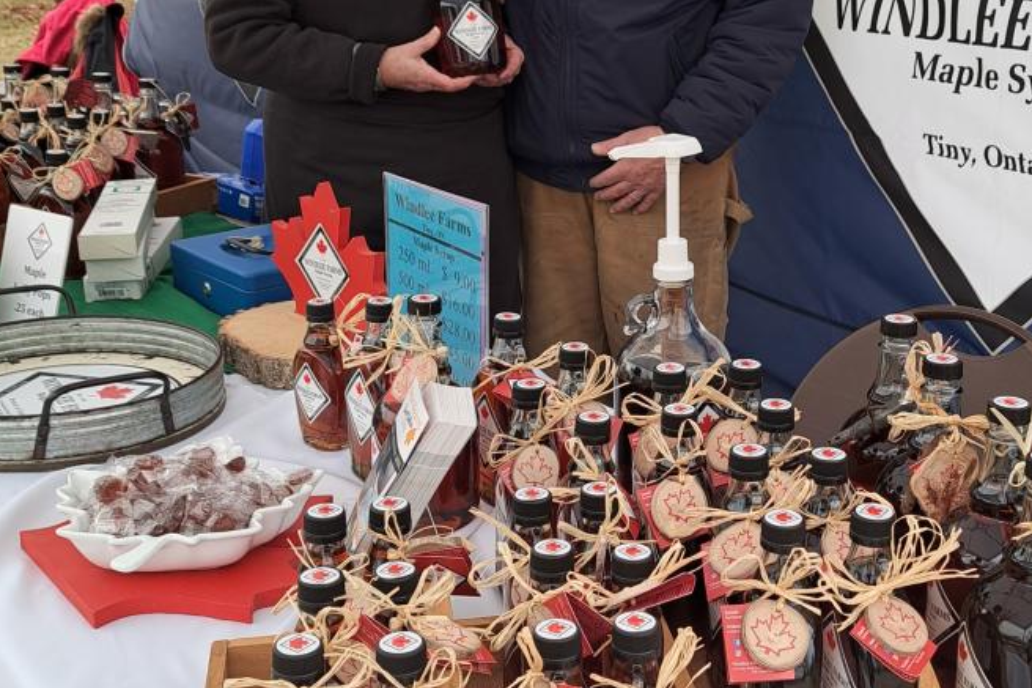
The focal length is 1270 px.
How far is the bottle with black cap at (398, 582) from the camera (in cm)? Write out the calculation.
Endpoints: (371, 581), (418, 581)
Actual size ≈ 3.1 cm
Apparent size = 418 - 371 = 47 px
Distance from the camera = focal length * actual size / apparent size = 1270 * 3.1 / 47 = 83.8 cm
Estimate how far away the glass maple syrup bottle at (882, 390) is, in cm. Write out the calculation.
Endpoints: (914, 315), (852, 478)
Actual size ≈ 16.1 cm
Apparent size = sqrt((914 - 852)^2 + (478 - 315)^2) = 174 px
Distance from the camera = focal length * actual size / apparent size = 1270 * 16.1 / 174 = 117.5 cm
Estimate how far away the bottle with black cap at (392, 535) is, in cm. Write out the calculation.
Endpoints: (389, 496), (389, 561)
Actual size ≈ 4.8 cm
Apparent size = 561 - 496 = 65 px
Distance from the camera = focal length * actual size / apparent size = 1270 * 4.8 / 65 = 93.8 cm
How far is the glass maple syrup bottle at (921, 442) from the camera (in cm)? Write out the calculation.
Endpoints: (954, 352), (896, 508)
Actual size ≈ 14.0 cm
Apparent size = sqrt((954 - 896)^2 + (508 - 352)^2) = 166 px
Distance from the camera = focal length * actual size / apparent size = 1270 * 14.0 / 166 = 107.1 cm
